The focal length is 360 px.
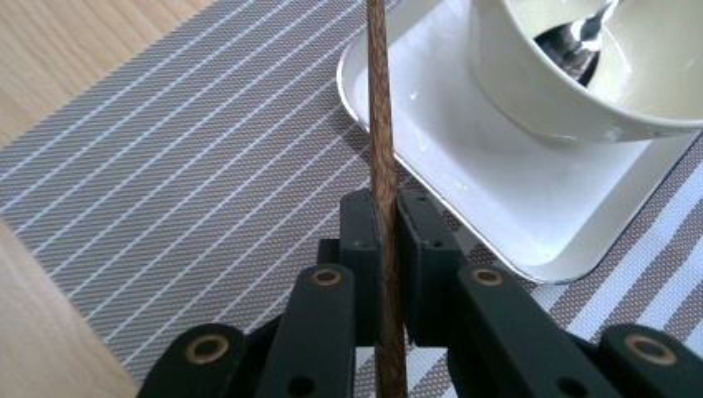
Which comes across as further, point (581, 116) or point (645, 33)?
point (645, 33)

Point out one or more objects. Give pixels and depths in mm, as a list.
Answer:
- brown chopstick (382,125): 110 mm

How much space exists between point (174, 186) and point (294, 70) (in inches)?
3.27

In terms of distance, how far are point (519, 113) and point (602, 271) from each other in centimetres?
9.0

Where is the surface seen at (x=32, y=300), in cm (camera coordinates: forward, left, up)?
(15.5, 13.8, -4.4)

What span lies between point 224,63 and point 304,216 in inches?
3.54

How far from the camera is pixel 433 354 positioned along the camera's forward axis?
16.2 centimetres

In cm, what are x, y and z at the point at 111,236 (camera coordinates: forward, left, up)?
(16.3, 10.9, -1.7)

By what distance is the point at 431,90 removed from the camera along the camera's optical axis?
0.617ft

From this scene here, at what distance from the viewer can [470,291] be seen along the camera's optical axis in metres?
0.066

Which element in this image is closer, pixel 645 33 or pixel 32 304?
pixel 32 304

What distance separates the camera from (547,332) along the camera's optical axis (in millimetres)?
55

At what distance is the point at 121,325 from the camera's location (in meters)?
0.155

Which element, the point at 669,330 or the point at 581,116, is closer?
the point at 581,116

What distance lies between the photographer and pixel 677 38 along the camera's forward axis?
6.67 inches

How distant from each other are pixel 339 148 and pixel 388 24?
0.070 m

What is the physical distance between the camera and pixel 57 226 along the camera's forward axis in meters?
0.162

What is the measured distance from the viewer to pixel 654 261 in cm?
17.8
